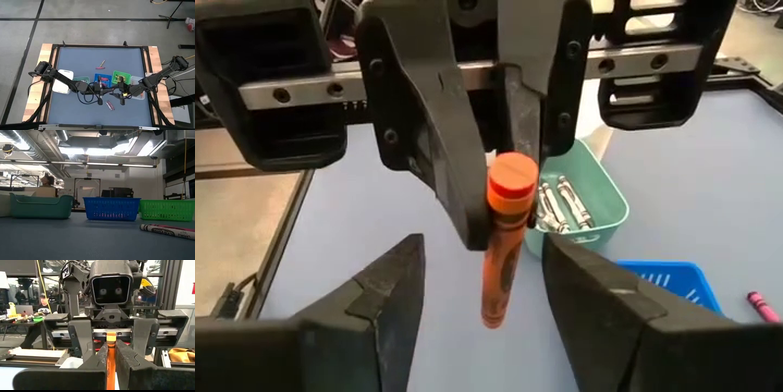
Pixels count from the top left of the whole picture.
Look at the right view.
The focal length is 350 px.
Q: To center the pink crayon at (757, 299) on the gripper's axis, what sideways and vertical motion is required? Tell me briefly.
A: Adjust 27.3 centimeters right and 14.9 centimeters down.
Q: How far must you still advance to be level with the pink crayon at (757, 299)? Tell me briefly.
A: 17.4 centimeters forward.
